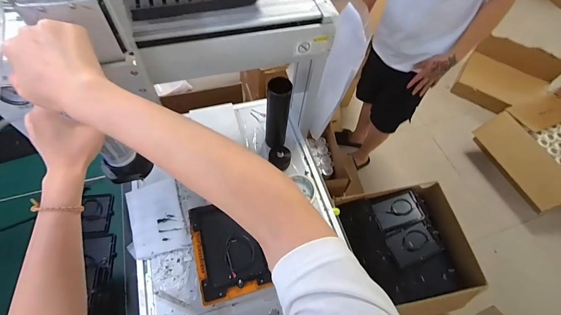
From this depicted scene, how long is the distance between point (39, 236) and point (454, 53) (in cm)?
128.3

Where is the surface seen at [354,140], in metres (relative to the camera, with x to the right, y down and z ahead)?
(0.501, -0.113, 1.960)

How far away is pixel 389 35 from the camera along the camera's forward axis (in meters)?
1.209

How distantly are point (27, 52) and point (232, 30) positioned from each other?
0.313 metres

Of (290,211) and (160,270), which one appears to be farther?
(160,270)

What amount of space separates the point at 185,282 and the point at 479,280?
962 millimetres

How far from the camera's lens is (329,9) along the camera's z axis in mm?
543

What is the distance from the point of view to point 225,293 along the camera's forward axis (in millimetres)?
559

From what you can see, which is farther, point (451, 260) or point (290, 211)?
point (451, 260)

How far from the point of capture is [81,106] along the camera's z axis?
273 mm

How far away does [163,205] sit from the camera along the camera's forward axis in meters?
0.683

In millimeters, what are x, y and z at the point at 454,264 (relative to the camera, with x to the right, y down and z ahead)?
(636, 392, 1051)

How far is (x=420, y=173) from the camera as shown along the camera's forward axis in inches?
85.41

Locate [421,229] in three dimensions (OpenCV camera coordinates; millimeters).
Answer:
(515, 263, 1048)

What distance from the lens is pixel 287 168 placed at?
76.7 cm

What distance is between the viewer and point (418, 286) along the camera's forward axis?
0.991 metres

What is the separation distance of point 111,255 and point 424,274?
100.6 cm

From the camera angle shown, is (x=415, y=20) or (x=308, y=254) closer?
(x=308, y=254)

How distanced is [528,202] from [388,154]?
91.8cm

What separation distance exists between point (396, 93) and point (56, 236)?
1395mm

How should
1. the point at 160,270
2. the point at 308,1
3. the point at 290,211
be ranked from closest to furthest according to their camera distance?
the point at 290,211 → the point at 308,1 → the point at 160,270

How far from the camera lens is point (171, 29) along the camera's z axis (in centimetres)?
48.3

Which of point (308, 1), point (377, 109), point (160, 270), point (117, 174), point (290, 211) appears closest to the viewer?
point (290, 211)
